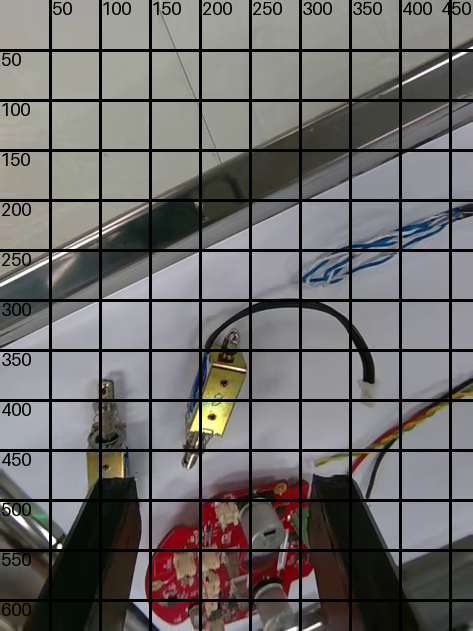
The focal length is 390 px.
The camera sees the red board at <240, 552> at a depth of 177 mm.
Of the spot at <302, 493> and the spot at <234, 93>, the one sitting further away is the spot at <302, 493>.
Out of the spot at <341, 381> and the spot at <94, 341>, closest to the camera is the spot at <94, 341>.
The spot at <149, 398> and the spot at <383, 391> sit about 100 mm from each other.
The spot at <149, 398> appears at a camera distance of 150 mm.
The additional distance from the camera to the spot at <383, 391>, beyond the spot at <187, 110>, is 50 mm.
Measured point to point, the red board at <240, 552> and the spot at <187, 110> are 184 mm apart.
